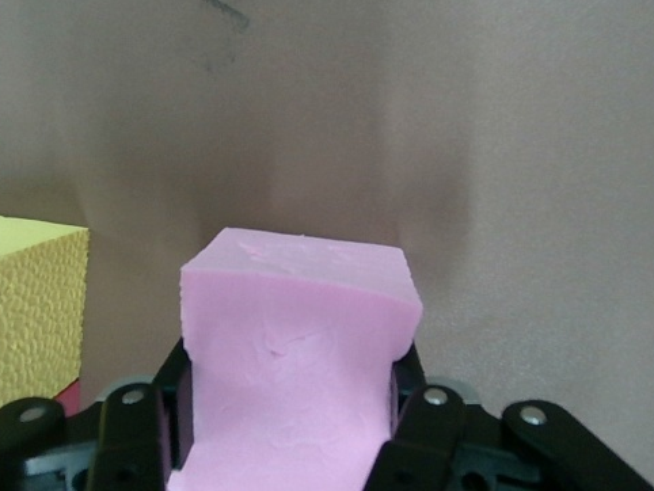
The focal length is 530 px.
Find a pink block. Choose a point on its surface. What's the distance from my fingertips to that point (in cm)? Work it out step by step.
Where the fingertips would meet: at (298, 370), depth ≈ 16.4 cm
Pink block: at (301, 322), depth ≈ 12.9 cm
Ahead = object depth − fingertip depth = 12.9 − 16.4 = -3.5 cm
Right of the fingertips ≈ 0.3 cm
Down from the fingertips ≈ -2.5 cm
Distance = √(ahead² + right² + down²) = √((-3.5)² + 0.3² + (-2.5)²) = 4.3 cm
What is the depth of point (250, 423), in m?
0.131
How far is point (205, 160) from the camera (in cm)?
19.2
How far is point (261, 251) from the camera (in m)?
0.155
